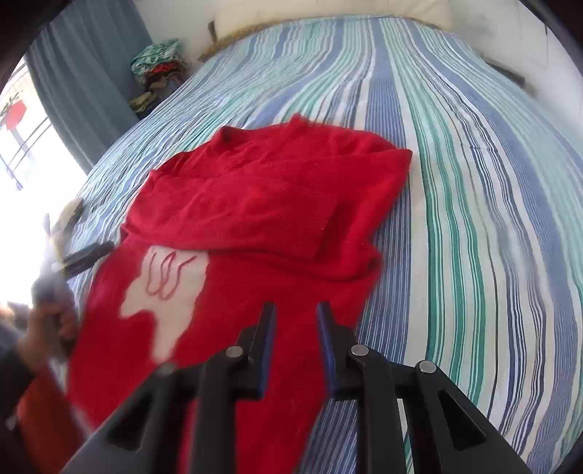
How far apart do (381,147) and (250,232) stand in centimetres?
15.9

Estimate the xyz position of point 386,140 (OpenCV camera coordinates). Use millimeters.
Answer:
(103, -124, 215)

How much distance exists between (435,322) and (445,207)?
10.5cm

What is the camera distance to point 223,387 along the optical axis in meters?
0.057

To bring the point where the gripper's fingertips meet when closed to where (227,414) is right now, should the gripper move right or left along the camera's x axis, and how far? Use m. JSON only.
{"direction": "left", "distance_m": 0.019}

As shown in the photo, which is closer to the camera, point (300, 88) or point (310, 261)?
point (310, 261)

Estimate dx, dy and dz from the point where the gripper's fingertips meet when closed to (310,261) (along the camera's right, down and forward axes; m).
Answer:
(0.011, -0.030, 0.034)

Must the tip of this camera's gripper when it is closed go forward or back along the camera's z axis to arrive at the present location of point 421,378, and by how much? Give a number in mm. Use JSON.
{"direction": "back", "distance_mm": 70}

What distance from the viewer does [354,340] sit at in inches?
3.27

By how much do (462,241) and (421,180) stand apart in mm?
74

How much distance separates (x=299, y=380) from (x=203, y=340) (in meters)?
0.079

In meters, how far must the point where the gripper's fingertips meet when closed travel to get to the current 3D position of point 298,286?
0.033

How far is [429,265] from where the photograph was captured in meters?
0.148

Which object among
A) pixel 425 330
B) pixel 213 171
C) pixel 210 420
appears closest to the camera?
pixel 210 420

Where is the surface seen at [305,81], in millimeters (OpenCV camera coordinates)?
(28, -418, 439)

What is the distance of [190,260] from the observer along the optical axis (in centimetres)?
19.9

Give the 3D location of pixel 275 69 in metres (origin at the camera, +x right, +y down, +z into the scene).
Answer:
(-0.071, -0.704, 0.658)

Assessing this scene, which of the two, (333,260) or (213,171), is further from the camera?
(213,171)

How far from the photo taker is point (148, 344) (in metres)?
0.163

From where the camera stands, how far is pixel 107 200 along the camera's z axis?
0.403 metres

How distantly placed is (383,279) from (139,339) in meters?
0.224

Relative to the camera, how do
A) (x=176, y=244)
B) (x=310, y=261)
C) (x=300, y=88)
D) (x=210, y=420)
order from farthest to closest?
1. (x=300, y=88)
2. (x=176, y=244)
3. (x=310, y=261)
4. (x=210, y=420)

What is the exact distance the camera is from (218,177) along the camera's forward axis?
262 mm

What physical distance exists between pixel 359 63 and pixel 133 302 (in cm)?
80.6

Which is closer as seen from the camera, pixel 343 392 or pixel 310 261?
pixel 343 392

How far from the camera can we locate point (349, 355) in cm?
7.3

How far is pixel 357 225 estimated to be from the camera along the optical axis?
16.5 centimetres
